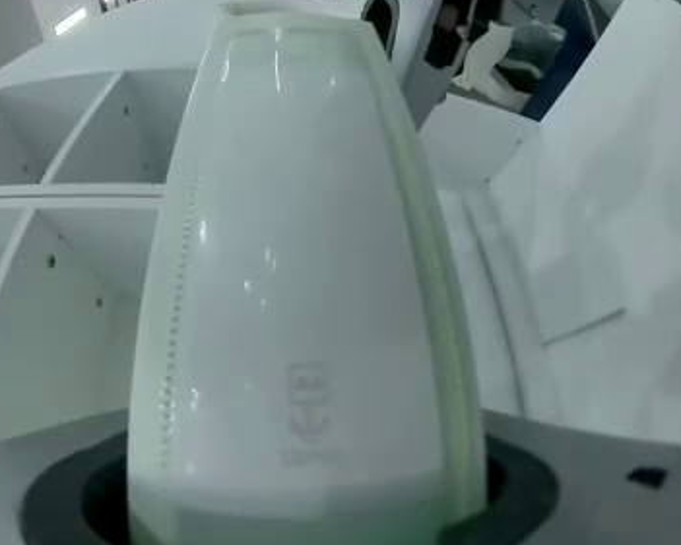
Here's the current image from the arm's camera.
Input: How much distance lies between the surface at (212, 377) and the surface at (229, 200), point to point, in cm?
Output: 4.7 cm
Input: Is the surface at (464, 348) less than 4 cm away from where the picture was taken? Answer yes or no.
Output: no
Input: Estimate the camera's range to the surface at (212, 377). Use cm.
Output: 6.1 cm
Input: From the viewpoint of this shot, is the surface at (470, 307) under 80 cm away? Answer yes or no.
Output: yes
